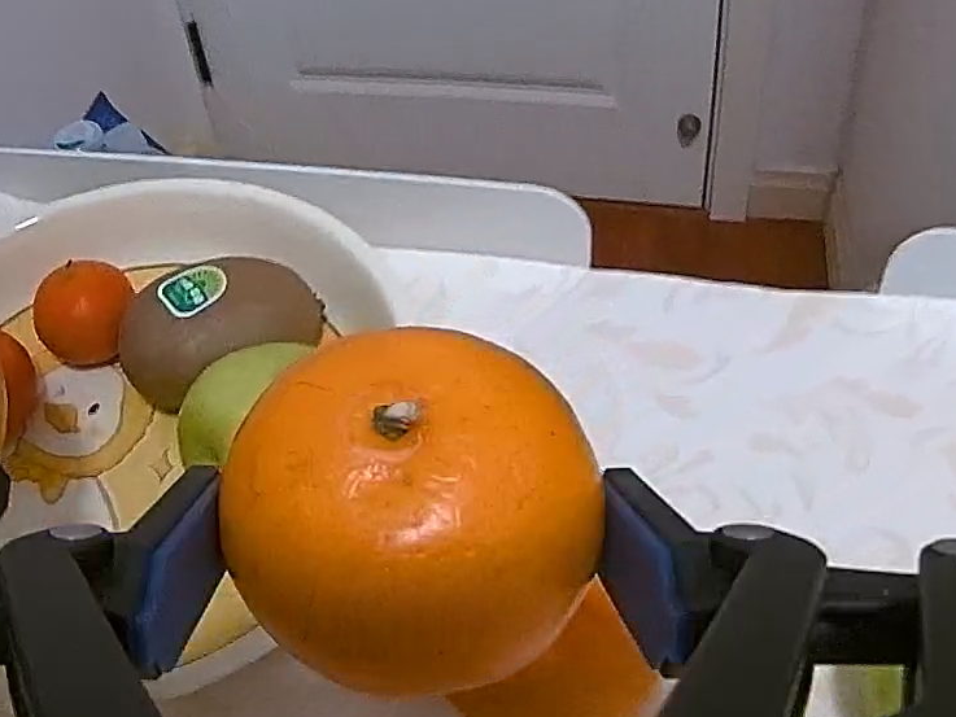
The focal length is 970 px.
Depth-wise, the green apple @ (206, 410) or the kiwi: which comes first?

The green apple.

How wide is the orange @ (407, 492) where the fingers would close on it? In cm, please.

5.0 centimeters.

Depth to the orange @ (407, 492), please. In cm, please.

11.4 centimeters.

